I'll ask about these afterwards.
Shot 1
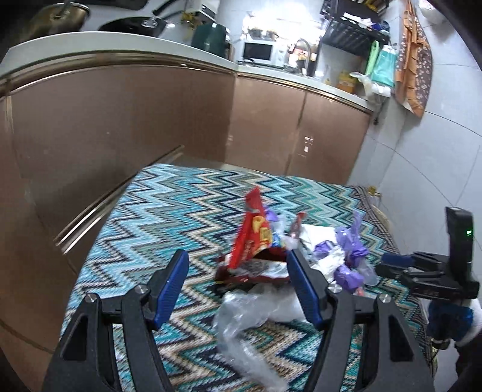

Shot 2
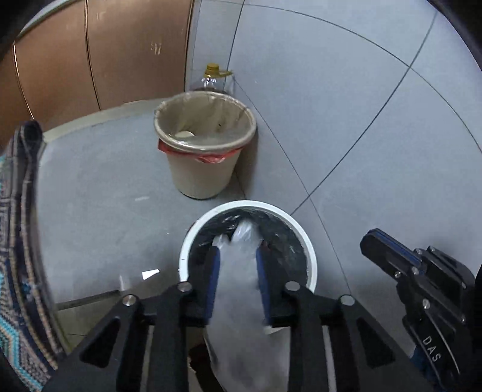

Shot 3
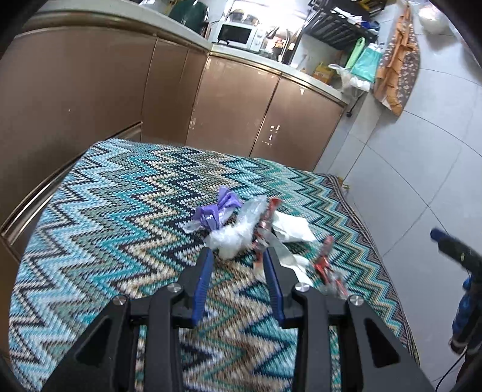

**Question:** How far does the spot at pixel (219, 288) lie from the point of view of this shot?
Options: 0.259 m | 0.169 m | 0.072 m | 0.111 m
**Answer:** 0.169 m

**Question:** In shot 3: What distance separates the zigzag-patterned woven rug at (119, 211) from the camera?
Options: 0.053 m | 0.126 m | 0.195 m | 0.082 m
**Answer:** 0.195 m

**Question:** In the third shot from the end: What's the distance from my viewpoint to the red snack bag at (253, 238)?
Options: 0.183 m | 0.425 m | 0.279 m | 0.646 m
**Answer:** 0.183 m

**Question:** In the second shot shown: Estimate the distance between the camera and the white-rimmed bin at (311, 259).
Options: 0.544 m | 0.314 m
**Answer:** 0.314 m

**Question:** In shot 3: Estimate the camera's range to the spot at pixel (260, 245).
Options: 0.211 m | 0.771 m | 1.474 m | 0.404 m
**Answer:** 0.211 m

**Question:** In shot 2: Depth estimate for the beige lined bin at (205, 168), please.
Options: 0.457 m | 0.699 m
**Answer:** 0.457 m

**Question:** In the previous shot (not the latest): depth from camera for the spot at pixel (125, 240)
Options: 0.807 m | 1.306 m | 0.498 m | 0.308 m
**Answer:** 0.498 m

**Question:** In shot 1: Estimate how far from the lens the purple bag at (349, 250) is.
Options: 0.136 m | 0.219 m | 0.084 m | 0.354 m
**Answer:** 0.219 m

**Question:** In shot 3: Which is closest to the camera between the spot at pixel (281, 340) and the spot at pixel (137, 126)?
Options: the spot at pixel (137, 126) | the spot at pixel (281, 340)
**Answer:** the spot at pixel (281, 340)

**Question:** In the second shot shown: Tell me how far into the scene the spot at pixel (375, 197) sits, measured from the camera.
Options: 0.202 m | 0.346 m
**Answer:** 0.202 m

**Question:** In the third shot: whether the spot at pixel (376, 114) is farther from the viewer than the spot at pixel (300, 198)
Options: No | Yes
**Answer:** Yes

